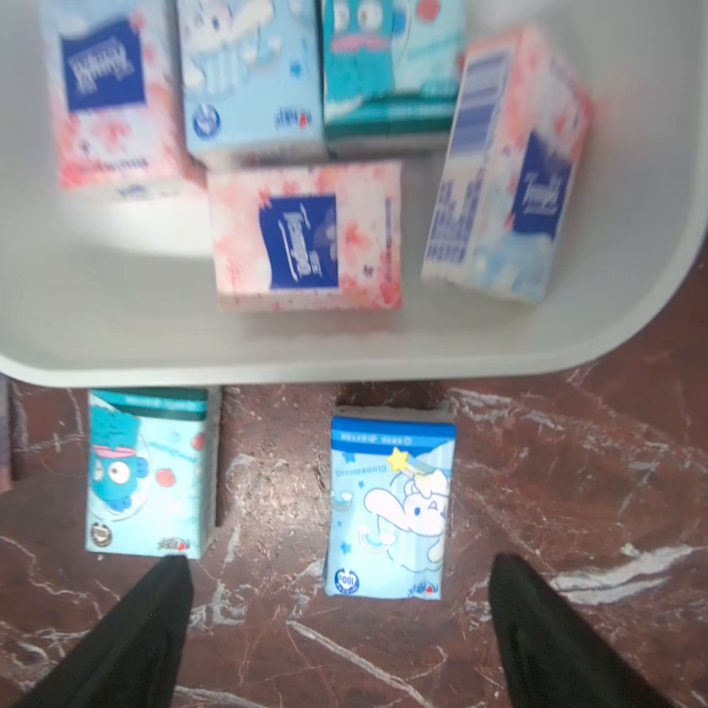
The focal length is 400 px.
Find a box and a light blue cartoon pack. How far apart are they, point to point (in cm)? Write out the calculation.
Box: at (523, 119), depth ≈ 12.5 cm
Light blue cartoon pack: at (393, 448), depth ≈ 16.5 cm
Gap across the image ≈ 11.2 cm
Depth gap = 16.5 − 12.5 = 4.0 cm
Distance = √(gap across the image² + depth gap²) = √(11.2² + 4.0²) = 11.9 cm
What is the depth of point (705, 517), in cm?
18.6
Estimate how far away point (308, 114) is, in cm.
14.8
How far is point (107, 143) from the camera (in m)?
0.153
